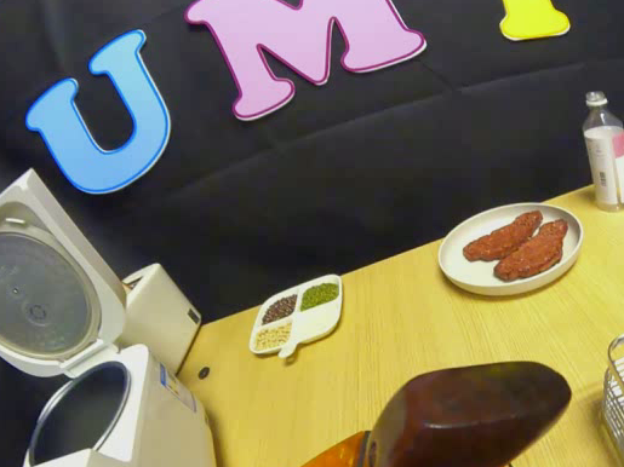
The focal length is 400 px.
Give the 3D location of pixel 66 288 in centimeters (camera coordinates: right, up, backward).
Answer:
(-29.3, -6.2, -38.1)

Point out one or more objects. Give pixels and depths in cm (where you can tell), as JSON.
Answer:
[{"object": "spoon", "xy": [467, 425], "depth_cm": 4.9}, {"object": "cooker", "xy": [103, 449]}, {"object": "small bottle", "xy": [608, 149], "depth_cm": 38.8}]

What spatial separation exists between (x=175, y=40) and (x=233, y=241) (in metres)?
0.449

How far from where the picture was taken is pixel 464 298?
437 mm

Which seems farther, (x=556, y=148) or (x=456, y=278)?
(x=556, y=148)

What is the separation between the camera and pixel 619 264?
33.7 cm

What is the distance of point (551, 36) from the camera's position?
20.93 inches

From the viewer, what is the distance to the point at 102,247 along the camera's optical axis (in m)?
0.747

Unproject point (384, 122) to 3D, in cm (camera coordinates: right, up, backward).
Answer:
(11.6, 21.7, -63.0)

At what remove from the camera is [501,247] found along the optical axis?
1.530 ft

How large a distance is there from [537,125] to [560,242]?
0.328 meters

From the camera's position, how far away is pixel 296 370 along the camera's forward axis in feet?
1.513

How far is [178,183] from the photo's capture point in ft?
2.267

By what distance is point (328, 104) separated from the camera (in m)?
0.624

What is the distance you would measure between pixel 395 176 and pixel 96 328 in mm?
543

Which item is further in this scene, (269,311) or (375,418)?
(269,311)

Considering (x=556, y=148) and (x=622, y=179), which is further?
(x=556, y=148)

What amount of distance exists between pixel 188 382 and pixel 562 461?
52.8 cm
